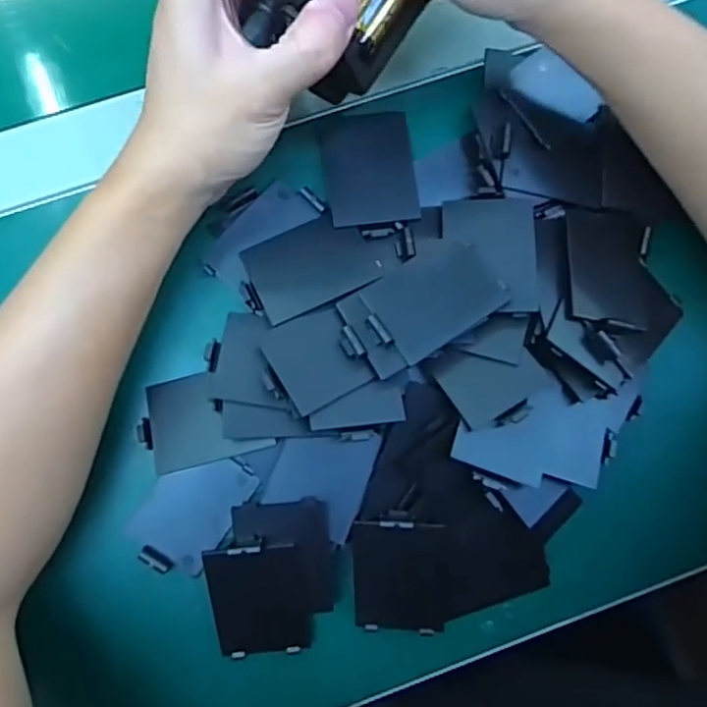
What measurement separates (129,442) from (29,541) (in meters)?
0.063

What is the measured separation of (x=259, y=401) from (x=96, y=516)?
10.3 centimetres

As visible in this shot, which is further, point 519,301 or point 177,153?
point 519,301

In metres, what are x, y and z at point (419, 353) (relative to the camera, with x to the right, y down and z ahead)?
(0.032, 0.000, 0.285)

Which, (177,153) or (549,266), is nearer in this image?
(177,153)

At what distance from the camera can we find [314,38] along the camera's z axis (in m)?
0.215

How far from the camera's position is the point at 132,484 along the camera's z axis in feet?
1.001

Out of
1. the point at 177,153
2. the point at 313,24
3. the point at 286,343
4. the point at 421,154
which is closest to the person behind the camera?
the point at 313,24

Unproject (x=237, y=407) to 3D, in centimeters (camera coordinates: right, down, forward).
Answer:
(-5.5, 2.6, 28.5)

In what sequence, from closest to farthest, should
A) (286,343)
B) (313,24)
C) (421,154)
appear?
(313,24) < (286,343) < (421,154)

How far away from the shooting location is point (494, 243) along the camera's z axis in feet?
0.983

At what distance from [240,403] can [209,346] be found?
3.3cm

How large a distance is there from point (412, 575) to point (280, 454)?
0.303ft

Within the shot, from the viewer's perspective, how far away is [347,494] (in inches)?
11.74

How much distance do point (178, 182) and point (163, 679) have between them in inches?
9.38

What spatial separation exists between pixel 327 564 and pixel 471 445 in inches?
3.61

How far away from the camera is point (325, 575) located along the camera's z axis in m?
0.296

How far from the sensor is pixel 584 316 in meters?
0.296

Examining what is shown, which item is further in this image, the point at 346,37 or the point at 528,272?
the point at 528,272

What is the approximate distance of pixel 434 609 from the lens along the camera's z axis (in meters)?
0.307

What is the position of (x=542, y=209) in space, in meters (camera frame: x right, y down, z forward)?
(0.099, -0.075, 0.315)

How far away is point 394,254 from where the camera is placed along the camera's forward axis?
11.88 inches

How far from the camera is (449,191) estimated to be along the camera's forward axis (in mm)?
319
